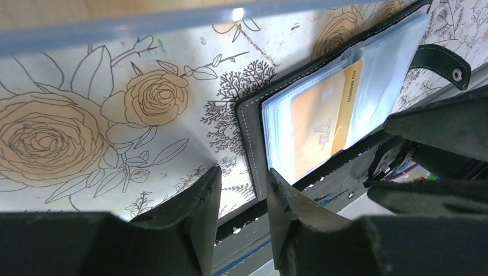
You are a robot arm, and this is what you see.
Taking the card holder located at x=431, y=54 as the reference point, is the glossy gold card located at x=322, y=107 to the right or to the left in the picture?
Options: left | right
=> left
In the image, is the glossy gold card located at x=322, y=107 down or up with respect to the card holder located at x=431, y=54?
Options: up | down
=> down
